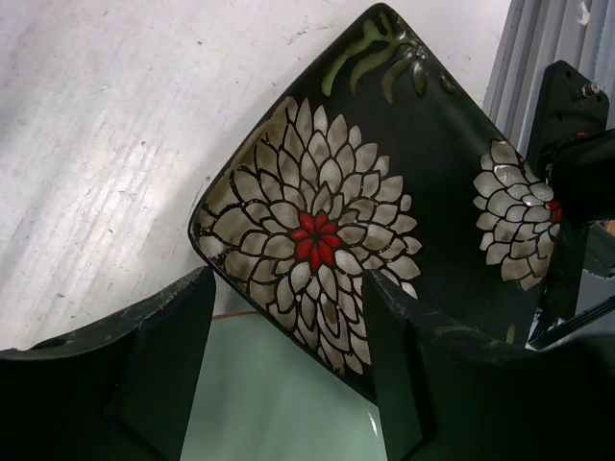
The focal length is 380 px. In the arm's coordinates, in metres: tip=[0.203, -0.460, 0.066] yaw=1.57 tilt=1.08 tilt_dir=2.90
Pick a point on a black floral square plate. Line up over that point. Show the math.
Black floral square plate: at (375, 167)
Where the gripper would land: (273, 277)
Error right in the image ≈ 0.066 m
Error up in the image ≈ 0.063 m
Image right, in the arm's axes = (cos(yaw), sin(yaw)) = (cos(1.57), sin(1.57)) = (0.001, 1.000)
Image up, in the arm's axes = (-sin(yaw), cos(yaw)) = (-1.000, 0.001)
Move = error right * image right + error up * image up = 0.066 * (0.001, 1.000) + 0.063 * (-1.000, 0.001) = (-0.063, 0.066) m
New position = tip + move = (0.203, -0.460) + (-0.063, 0.066) = (0.140, -0.394) m
Distance to move = sqrt((-0.063)^2 + 0.066^2) = 0.091 m
Already lined up (within 0.02 m)? 0.091 >= 0.02, so no
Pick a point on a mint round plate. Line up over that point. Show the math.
Mint round plate: at (267, 403)
Where the gripper would land: (273, 277)
Error right in the image ≈ 0.007 m
Error up in the image ≈ -0.061 m
Image right, in the arm's axes = (cos(yaw), sin(yaw)) = (cos(1.57), sin(1.57)) = (0.001, 1.000)
Image up, in the arm's axes = (-sin(yaw), cos(yaw)) = (-1.000, 0.001)
Move = error right * image right + error up * image up = 0.007 * (0.001, 1.000) + (-0.061) * (-1.000, 0.001) = (0.061, 0.007) m
New position = tip + move = (0.203, -0.460) + (0.061, 0.007) = (0.264, -0.453) m
Distance to move = sqrt(0.061^2 + 0.007^2) = 0.061 m
Already lined up (within 0.02 m)? 0.061 >= 0.02, so no
